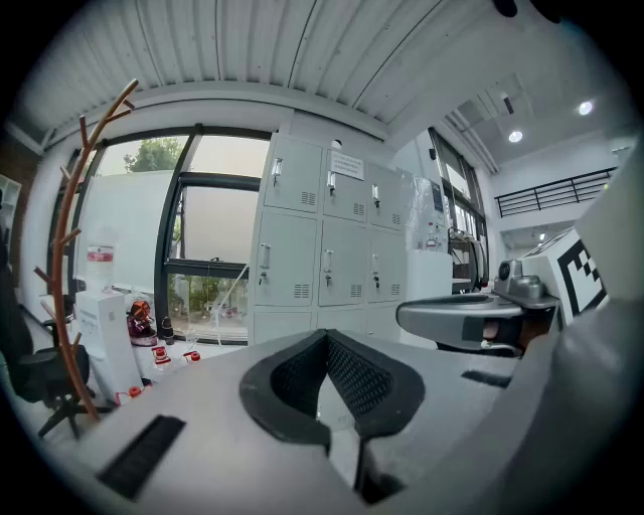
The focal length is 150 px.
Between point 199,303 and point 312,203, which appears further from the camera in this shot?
point 199,303

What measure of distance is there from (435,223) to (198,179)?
213.2 centimetres

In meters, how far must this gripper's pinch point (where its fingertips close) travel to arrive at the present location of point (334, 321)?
0.684

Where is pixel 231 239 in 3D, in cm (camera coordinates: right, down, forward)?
(-88.3, -15.4, 134.1)

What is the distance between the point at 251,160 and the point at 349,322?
5.707 feet

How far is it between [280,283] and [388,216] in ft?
2.458

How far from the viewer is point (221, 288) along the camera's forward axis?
1.390m

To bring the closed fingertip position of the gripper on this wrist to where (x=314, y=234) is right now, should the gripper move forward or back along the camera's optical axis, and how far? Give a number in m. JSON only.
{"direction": "forward", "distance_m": 0.614}

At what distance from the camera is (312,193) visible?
734 mm

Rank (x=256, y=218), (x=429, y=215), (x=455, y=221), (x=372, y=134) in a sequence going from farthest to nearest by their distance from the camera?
(x=455, y=221) → (x=372, y=134) → (x=429, y=215) → (x=256, y=218)

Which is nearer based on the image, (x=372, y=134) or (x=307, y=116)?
(x=307, y=116)

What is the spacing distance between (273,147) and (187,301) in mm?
1681

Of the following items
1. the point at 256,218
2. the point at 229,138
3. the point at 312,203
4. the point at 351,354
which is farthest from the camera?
the point at 229,138

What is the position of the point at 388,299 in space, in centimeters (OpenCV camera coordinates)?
(39.9, 26.5, 86.0)

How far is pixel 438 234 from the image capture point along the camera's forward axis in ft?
3.402

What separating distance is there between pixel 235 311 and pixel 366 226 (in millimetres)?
1590

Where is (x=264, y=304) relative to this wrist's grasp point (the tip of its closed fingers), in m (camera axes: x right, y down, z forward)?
(-0.266, 0.161, 0.516)

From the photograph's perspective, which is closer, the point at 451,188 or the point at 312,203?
the point at 312,203

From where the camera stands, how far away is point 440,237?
1.051m

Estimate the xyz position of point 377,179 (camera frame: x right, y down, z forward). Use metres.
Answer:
(0.354, -0.494, 0.892)

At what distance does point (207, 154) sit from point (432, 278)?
2353 mm

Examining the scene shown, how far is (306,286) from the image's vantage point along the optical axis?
2.280 ft

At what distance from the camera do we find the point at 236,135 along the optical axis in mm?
1287

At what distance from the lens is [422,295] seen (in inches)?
34.51

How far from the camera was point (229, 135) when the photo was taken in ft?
4.152

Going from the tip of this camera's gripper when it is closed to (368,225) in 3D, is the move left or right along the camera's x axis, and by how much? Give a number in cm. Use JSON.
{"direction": "right", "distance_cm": 25.3}

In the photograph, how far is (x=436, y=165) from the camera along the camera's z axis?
1985mm
